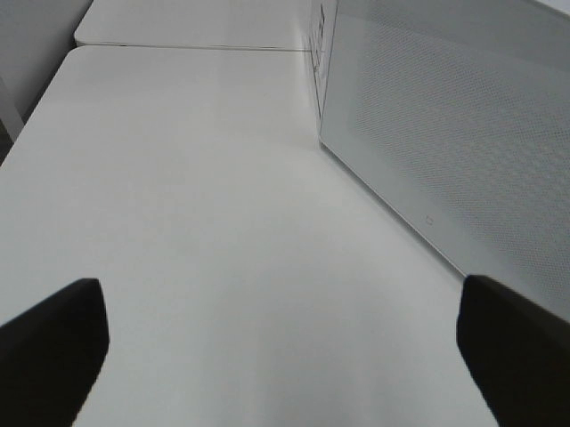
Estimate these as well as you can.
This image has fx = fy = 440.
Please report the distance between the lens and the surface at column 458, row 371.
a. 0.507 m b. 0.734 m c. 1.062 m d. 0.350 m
d
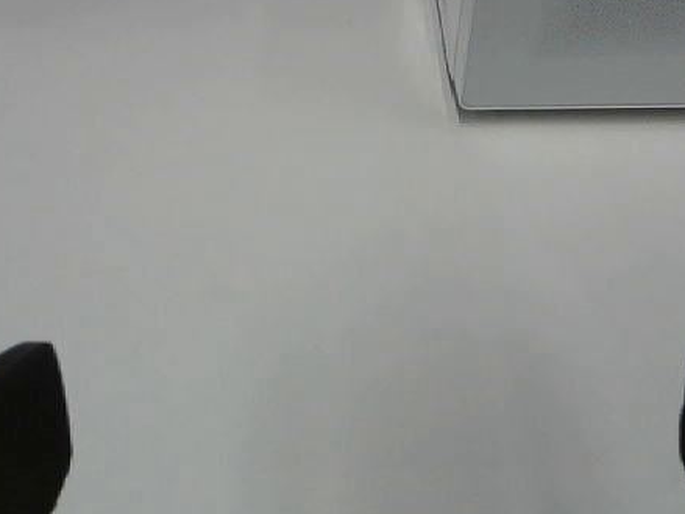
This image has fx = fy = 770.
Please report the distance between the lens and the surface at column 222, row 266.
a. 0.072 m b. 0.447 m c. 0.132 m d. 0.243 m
b
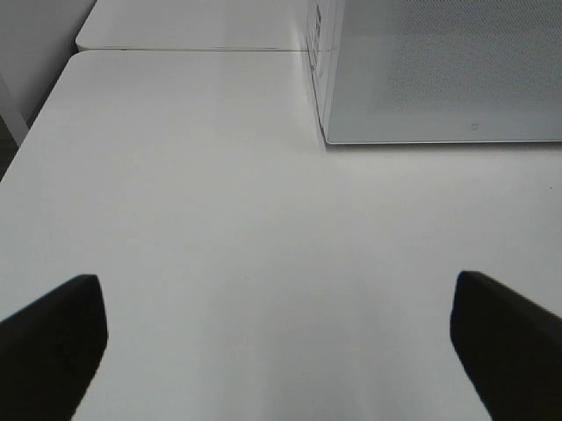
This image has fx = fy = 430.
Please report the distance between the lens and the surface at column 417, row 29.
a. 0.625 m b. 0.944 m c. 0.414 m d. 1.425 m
c
